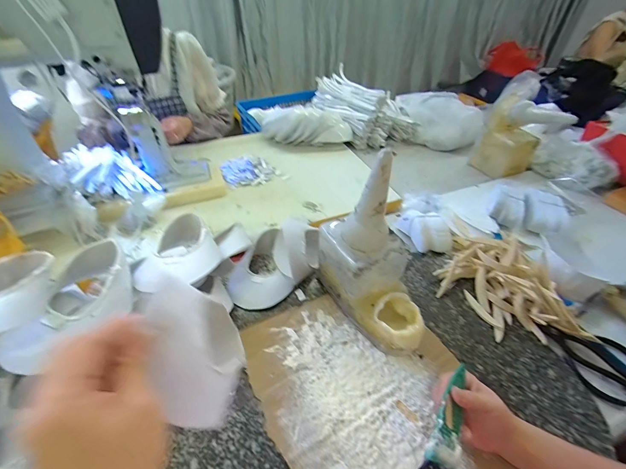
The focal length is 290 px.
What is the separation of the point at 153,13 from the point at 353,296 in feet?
2.191

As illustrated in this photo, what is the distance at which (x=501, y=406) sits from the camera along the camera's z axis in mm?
340

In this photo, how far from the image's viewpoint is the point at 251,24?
71.30 inches

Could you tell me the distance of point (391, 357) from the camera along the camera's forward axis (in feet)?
1.410

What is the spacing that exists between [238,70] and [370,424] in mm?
2149

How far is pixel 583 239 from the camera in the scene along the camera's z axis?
2.118 ft

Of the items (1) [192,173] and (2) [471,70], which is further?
(2) [471,70]

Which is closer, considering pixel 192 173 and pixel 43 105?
pixel 192 173

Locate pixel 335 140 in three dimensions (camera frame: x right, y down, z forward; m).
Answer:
(0.073, -0.303, 0.939)

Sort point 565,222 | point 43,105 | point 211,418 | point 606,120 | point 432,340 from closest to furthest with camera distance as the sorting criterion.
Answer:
point 211,418, point 432,340, point 565,222, point 606,120, point 43,105

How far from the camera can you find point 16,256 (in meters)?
0.378

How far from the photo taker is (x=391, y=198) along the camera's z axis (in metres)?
0.761

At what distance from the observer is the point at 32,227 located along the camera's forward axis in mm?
603

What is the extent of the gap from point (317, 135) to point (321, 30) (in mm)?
1465

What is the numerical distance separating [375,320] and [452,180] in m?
0.591

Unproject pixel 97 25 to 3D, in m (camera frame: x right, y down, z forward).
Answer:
(-0.409, -0.396, 0.553)

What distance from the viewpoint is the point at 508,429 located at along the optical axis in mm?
326

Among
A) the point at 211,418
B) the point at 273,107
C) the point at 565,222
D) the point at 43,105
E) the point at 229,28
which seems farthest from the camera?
the point at 229,28

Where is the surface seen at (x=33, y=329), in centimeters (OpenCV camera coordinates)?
(-32.6, 11.1, 34.0)

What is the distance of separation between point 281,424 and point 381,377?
0.486 feet

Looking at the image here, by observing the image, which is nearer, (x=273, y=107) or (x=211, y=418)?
(x=211, y=418)

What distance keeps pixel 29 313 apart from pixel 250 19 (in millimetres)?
2032

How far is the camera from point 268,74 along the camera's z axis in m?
2.043
